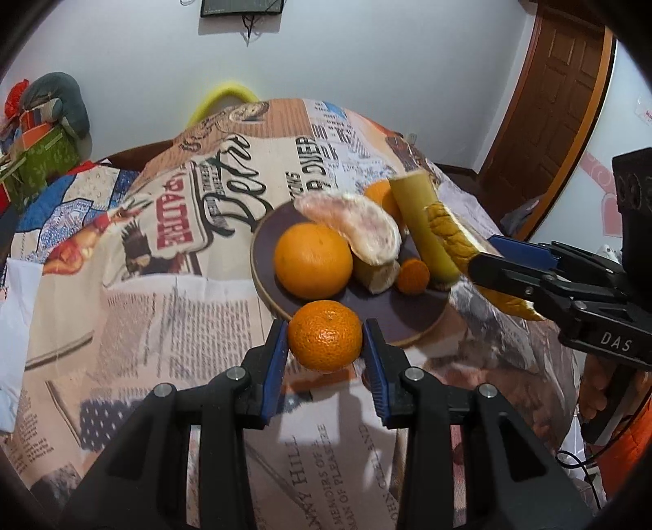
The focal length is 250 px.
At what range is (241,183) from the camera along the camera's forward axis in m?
0.332

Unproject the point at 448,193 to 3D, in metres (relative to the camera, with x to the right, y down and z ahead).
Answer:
(0.229, -0.131, 0.422)

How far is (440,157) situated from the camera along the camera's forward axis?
1848 millimetres

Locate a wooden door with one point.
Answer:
(558, 94)

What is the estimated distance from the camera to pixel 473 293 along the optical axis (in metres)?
0.239

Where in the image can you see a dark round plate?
[367, 312]

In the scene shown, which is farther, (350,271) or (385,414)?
(350,271)

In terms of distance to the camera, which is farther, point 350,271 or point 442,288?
point 442,288

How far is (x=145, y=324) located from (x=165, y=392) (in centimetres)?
12.2

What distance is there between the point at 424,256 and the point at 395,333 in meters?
0.077

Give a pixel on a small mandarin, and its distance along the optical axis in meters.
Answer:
(325, 336), 0.106 meters

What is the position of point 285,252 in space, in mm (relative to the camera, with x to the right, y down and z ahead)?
(-31, -8, 183)

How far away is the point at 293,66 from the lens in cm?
103.8

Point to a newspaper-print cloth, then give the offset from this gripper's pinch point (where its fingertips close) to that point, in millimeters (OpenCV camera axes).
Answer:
(196, 285), offset (-108, -16, 56)

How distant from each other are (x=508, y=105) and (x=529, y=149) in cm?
44.0

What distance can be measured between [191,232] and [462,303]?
11.36 inches

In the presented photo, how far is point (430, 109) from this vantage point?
146.0cm

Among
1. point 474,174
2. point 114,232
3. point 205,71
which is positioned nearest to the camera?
point 114,232

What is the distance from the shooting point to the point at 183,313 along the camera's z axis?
0.550 feet

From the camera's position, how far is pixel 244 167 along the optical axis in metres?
0.362

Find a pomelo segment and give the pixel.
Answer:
[355, 228]

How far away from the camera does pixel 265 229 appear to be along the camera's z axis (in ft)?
0.778
